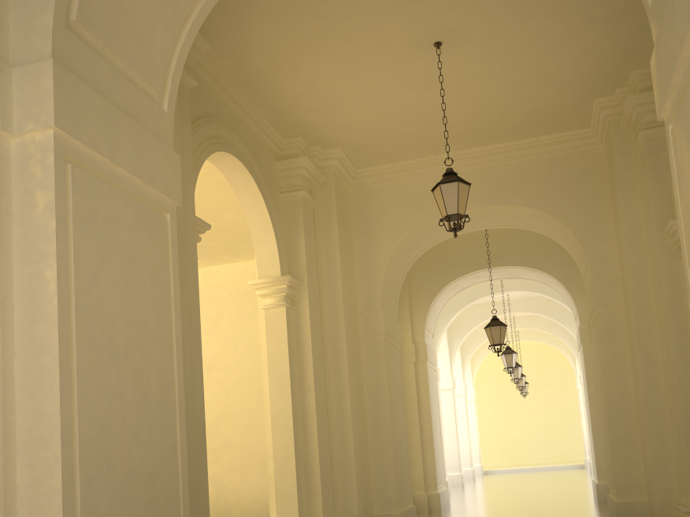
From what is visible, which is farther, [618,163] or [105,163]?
[618,163]

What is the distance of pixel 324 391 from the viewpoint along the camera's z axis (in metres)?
11.0

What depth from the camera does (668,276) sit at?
30.9ft

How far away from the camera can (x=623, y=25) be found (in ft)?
30.0

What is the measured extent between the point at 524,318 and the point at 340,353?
1890 cm

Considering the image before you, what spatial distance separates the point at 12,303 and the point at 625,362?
952cm

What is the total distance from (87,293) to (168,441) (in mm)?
1266

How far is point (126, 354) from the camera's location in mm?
4588

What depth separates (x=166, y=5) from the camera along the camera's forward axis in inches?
218

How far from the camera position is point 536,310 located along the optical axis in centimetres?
2479

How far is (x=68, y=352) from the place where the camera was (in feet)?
13.2

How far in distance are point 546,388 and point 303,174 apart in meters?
28.7

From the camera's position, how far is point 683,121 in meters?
4.17

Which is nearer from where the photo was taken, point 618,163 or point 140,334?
point 140,334

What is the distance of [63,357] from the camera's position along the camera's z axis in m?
3.99

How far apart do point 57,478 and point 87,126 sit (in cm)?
221

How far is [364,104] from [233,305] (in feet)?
29.2

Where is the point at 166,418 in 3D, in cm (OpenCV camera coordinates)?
(-129, 115, 491)

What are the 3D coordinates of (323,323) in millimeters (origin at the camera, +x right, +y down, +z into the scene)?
(-356, 1069, 11303)

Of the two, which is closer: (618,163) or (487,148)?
(618,163)

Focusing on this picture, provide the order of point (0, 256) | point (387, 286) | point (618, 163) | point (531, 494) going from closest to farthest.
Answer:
point (0, 256), point (618, 163), point (387, 286), point (531, 494)

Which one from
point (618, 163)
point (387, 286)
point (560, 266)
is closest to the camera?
point (618, 163)

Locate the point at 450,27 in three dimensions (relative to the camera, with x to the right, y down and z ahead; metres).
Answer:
(1.30, -2.78, 8.97)
